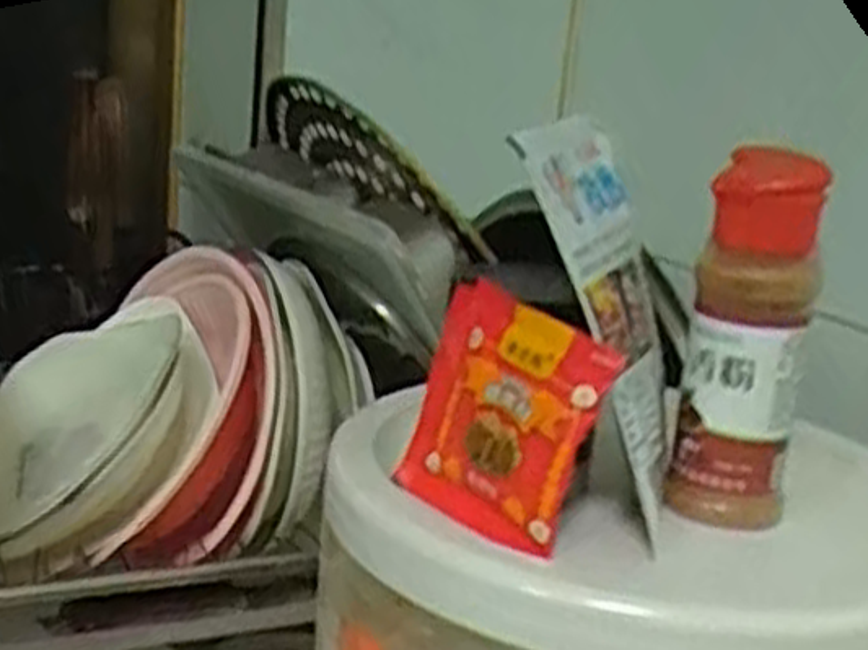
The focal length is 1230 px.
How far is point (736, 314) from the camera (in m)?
0.41
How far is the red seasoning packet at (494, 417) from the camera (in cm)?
42.0
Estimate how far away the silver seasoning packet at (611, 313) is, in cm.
42.3
